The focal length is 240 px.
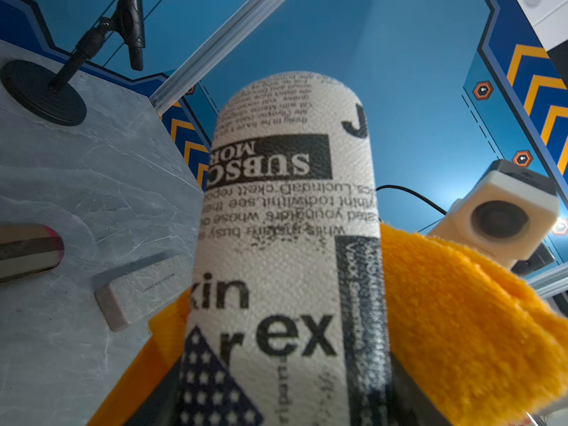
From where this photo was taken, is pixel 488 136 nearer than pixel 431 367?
No

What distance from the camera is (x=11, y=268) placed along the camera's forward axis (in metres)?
0.259

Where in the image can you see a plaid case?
(3, 254)

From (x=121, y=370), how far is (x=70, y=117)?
0.415 m

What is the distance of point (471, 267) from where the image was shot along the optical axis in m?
0.086

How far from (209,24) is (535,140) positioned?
2.992 ft

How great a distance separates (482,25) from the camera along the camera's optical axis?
57.5 cm

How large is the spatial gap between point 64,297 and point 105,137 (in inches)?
12.86

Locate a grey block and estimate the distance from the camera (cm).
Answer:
(139, 291), 36.9 cm

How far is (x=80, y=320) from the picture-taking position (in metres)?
0.318

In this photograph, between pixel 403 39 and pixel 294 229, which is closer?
pixel 294 229

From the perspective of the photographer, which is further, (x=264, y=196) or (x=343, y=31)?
(x=343, y=31)

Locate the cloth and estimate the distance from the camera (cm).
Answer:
[471, 313], 8.1 cm

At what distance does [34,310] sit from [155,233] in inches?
8.77

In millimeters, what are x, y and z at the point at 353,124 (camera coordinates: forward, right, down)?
(88, 26, -31)

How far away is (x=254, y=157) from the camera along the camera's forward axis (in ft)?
0.255

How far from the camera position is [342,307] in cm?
6.1

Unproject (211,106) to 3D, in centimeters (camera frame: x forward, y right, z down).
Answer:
(76.2, -23.0, -31.9)

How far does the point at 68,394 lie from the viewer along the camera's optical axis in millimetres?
277

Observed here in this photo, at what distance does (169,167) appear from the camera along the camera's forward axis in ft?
2.126
